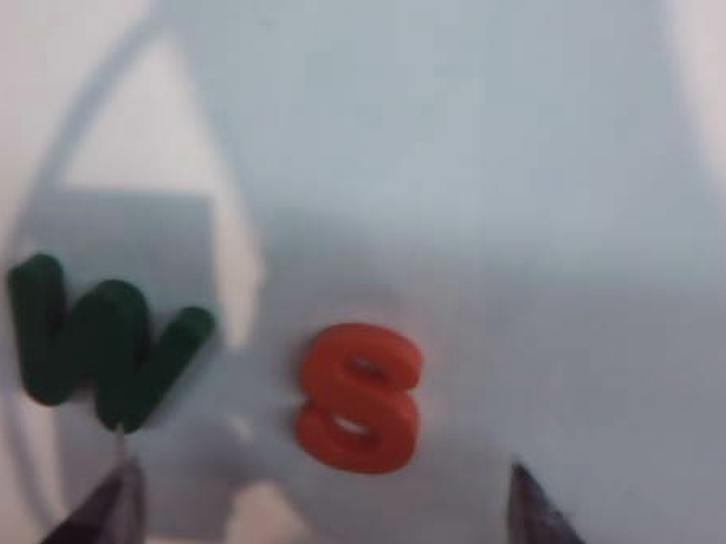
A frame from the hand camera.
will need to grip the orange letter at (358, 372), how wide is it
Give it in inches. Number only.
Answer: 0.7
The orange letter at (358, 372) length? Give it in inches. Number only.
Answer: 1.0
